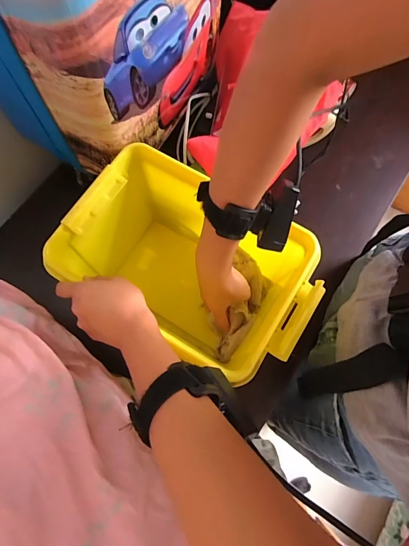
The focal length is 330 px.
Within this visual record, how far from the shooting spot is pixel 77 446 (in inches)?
10.66

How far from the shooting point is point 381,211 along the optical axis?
0.573 metres

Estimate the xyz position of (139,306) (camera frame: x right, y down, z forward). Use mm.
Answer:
(-63, 32, 321)

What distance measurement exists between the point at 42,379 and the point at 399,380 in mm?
324

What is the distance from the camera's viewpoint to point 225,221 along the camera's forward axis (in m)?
0.310

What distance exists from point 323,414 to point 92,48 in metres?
0.492

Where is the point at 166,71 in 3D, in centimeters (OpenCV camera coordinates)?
(-4.8, -25.5, 41.8)

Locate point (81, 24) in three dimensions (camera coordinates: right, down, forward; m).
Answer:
(-0.105, -0.212, 0.281)

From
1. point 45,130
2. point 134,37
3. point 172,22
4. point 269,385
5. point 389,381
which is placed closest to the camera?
point 389,381

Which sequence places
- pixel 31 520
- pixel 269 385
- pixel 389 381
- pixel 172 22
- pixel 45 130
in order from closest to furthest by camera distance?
pixel 31 520 < pixel 389 381 < pixel 172 22 < pixel 45 130 < pixel 269 385

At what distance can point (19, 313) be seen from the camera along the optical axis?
36.2cm

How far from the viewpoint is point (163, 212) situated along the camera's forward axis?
21.26 inches

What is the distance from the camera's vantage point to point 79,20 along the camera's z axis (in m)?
0.279

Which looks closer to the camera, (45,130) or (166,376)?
(166,376)

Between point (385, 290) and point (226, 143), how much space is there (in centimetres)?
22.0

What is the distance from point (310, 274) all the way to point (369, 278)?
6.2 cm

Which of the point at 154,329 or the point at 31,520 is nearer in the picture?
the point at 31,520

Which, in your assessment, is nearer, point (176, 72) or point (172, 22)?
point (172, 22)

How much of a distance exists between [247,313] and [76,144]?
0.322m

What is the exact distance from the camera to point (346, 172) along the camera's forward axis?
587 mm

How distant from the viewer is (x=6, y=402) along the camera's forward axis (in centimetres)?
27.8

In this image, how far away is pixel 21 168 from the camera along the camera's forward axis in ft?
1.983

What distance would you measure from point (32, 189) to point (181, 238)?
305 mm
